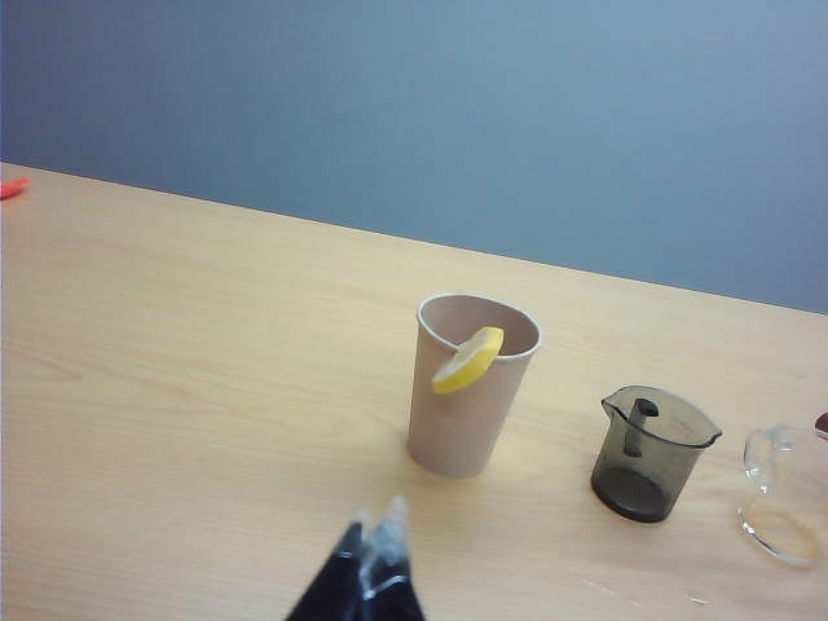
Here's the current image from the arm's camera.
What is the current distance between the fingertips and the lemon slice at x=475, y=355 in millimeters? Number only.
196

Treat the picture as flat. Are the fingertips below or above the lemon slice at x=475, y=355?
Below

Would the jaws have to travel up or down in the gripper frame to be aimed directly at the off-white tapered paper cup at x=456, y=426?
down

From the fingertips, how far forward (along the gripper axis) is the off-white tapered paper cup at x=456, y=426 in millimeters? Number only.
199

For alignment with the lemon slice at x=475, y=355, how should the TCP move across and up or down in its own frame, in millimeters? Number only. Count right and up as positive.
[32, -78]

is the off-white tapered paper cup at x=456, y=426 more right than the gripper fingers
Yes

